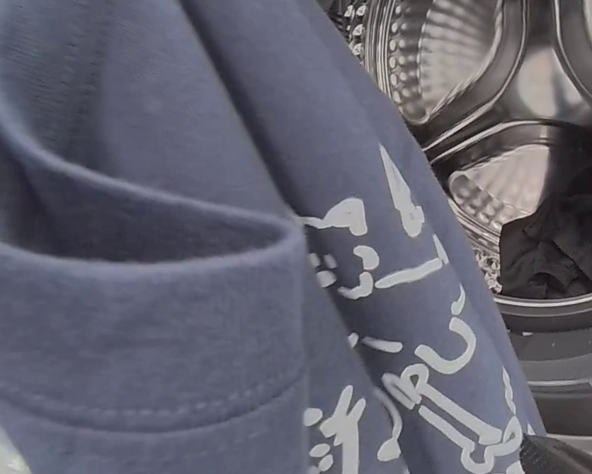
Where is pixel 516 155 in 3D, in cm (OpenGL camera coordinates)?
(27.3, 10.6, -40.7)

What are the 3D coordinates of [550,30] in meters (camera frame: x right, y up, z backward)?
(0.262, 0.225, -0.305)

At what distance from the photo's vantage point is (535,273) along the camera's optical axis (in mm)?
304

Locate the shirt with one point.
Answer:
(156, 279)

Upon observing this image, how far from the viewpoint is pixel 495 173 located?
0.44m

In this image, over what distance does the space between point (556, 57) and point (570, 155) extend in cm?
11.1

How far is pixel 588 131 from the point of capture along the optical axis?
32.0cm

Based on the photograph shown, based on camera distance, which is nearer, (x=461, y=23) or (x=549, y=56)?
(x=549, y=56)

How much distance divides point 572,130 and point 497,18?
0.15 meters

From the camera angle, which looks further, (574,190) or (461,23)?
(461,23)

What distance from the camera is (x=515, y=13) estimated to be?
328 millimetres

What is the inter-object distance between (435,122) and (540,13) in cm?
20.0

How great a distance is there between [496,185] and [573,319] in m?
0.27

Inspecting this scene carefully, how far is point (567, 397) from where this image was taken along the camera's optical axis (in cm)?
19.3

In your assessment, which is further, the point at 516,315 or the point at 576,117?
the point at 576,117

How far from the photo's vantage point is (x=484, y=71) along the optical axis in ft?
1.27

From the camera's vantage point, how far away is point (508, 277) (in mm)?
329

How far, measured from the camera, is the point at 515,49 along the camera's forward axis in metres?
0.34
